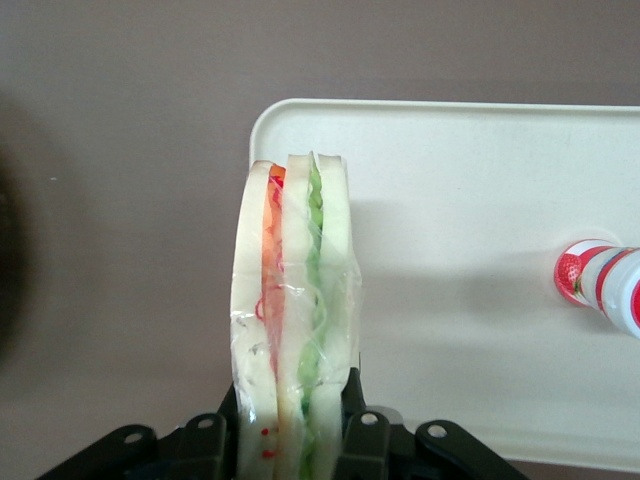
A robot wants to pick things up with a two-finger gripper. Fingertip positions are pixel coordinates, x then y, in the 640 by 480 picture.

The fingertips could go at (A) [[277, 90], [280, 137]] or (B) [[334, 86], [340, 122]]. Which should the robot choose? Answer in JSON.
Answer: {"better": "B", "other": "slips"}

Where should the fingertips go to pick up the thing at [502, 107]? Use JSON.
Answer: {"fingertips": [[364, 82], [370, 127]]}

